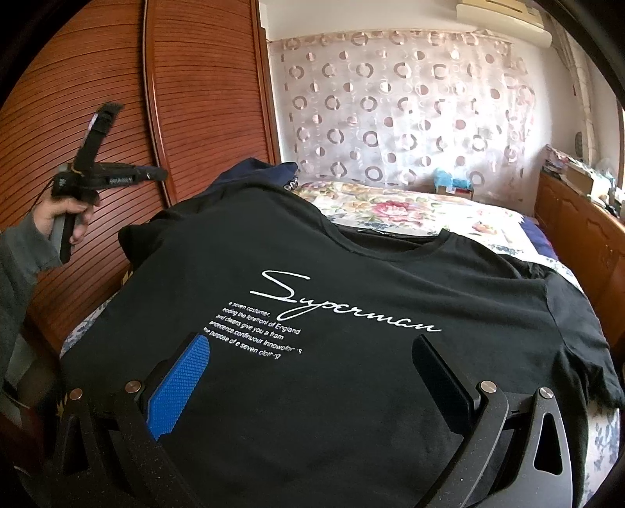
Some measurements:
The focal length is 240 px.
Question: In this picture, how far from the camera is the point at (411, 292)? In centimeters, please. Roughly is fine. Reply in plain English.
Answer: In camera coordinates, the point at (411, 292) has a depth of 27 cm.

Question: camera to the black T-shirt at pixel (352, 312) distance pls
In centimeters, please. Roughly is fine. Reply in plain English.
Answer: The camera sees the black T-shirt at pixel (352, 312) at a depth of 26 cm.

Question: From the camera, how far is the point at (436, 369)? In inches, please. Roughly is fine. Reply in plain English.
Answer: Along the camera's viewing axis, the point at (436, 369) is 3 in out.

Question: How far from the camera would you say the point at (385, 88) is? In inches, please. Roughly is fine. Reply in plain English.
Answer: Measured from the camera, the point at (385, 88) is 60 in away.

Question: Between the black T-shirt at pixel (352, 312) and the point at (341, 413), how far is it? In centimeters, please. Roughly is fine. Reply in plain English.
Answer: The estimated distance from the black T-shirt at pixel (352, 312) to the point at (341, 413) is 12 cm.

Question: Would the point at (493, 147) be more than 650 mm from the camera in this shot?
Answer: yep

